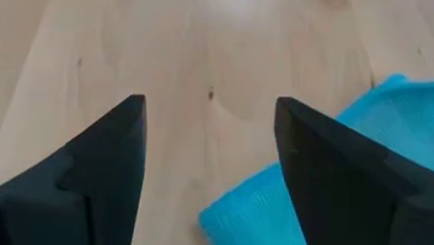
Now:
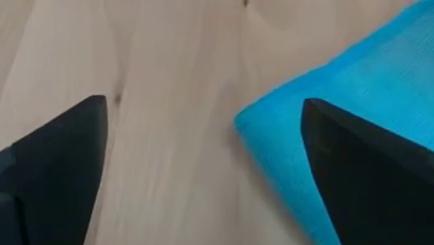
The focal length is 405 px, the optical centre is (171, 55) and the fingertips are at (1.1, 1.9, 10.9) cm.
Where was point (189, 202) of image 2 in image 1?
out of view
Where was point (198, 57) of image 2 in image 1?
[166, 152]
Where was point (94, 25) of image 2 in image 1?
[68, 119]
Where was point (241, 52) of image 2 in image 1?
[206, 146]
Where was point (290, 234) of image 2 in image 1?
out of view
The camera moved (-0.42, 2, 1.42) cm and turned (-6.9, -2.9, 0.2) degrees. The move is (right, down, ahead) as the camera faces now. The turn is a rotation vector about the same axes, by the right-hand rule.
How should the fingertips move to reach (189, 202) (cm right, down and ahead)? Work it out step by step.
Match in image 1: out of view, so can't triangulate
Estimated depth ≈ 13.8 cm
Right of the camera = (x - centre x) · depth / focal length = (189 - 171) · 13.8 / 405 = 0.6 cm
Down from the camera = (y - centre y) · depth / focal length = (202 - 55) · 13.8 / 405 = 5.0 cm
Offset = (right, down, depth) - fingertips = (0.6, 5.0, 13.8) - (1.1, 1.9, 10.9) = (-0.5, 3.1, 2.9) cm
Between the fingers? no
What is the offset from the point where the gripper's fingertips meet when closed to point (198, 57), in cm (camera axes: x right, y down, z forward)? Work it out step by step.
Match in image 1: (166, 152)
Lens distortion: small
Without the rotation = (166, 152) rotated by (6.9, 2.9, -0.2) degrees = (187, 102)
Parallax in y = 102 - 57 = 45 px
Pixels from centre = 102 - 55 = 47 px
Depth = (focal length · move down - pixels from centre · move ahead) / parallax = (405 · 2 - 47 · 1.42) / 45 = (810 - 66.74) / 45 = 743.26 / 45 = 16.5 cm
Right of the camera = (x - centre x) · depth / focal length = (198 - 171) · 16.5 / 405 = 1.1 cm
Down from the camera = (y - centre y) · depth / focal length = (57 - 55) · 16.5 / 405 = 0.1 cm
Offset = (right, down, depth) - fingertips = (1.1, 0.1, 16.5) - (1.1, 1.9, 10.9) = (0.0, -1.8, 5.6) cm
Between the fingers? no
